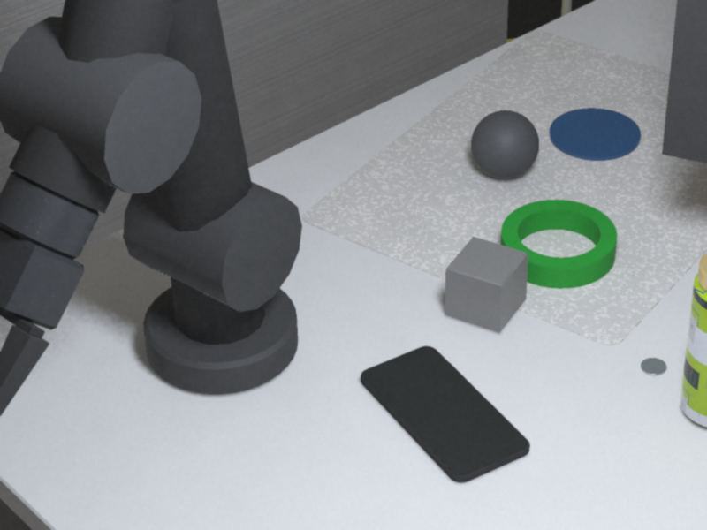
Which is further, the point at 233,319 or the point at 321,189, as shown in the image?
the point at 321,189

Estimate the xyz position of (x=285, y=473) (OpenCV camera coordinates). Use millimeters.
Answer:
(-55, 168, 1459)

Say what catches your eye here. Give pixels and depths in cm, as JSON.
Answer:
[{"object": "coin", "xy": [653, 367], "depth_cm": 155.2}, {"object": "phone", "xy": [444, 414], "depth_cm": 150.0}]

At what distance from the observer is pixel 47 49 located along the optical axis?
4.260 feet

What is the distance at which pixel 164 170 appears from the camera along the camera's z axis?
4.348ft

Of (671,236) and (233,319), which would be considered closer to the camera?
(233,319)

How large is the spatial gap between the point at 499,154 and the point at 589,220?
11.4 centimetres

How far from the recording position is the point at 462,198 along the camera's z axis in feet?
5.772

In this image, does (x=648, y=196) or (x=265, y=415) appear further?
(x=648, y=196)

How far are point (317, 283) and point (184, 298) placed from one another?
0.582ft

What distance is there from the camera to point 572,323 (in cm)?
160.2

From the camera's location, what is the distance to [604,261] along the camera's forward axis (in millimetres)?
1643

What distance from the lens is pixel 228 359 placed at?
1521mm

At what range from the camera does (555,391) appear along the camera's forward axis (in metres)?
1.532

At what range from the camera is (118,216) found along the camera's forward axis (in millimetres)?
2113

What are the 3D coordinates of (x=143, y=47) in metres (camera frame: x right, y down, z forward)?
(-0.149, -0.154, 1.286)

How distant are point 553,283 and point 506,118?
19.4 cm

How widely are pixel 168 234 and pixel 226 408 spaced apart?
0.524ft
